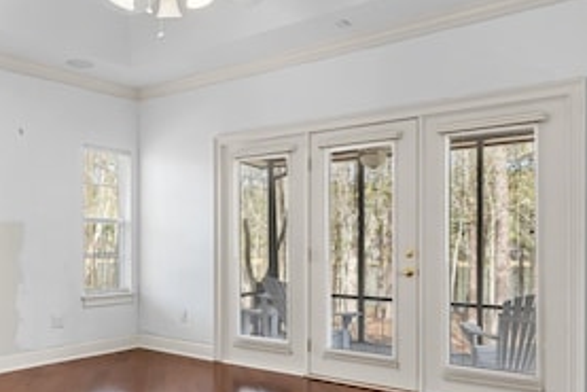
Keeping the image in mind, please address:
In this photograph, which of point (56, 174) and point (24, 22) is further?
point (56, 174)

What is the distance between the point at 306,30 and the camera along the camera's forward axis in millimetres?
4975

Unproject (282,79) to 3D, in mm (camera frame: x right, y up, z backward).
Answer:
(-123, 1010, -5578)

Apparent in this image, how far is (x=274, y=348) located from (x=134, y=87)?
308 cm

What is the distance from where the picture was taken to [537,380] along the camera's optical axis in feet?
13.9

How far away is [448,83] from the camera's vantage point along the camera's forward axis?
15.5 ft

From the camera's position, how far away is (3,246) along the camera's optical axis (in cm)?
517

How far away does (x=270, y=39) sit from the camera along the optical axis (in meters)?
5.15

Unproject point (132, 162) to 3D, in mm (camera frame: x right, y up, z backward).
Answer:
(-1737, 356, -6502)

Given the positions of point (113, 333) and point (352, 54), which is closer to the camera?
point (352, 54)

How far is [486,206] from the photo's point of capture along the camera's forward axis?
4.57m

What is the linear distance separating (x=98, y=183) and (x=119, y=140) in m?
0.51

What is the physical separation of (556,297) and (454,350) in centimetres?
80

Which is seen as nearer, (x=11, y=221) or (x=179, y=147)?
(x=11, y=221)

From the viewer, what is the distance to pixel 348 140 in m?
5.19

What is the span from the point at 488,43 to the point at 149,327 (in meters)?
4.12

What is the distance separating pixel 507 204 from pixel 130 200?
148 inches

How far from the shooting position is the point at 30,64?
5.48 meters

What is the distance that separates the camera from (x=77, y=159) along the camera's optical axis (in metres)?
5.90

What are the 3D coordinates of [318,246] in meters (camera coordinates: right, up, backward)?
(0.19, -0.44, -5.30)

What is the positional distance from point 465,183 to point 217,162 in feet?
7.64
